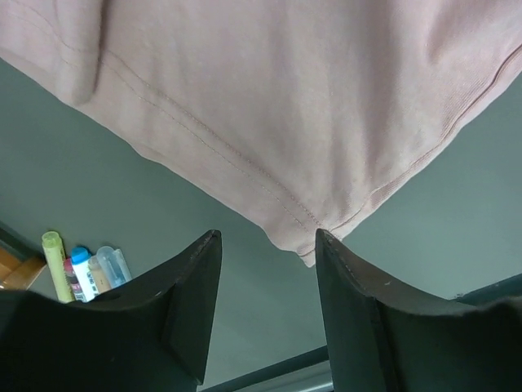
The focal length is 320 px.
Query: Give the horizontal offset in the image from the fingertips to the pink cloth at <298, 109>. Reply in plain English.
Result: The left/right displacement of the pink cloth at <298, 109> relative to the tool tip is 13 mm right.
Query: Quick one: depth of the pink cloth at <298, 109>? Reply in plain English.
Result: The pink cloth at <298, 109> lies at roughly 140 mm from the camera.
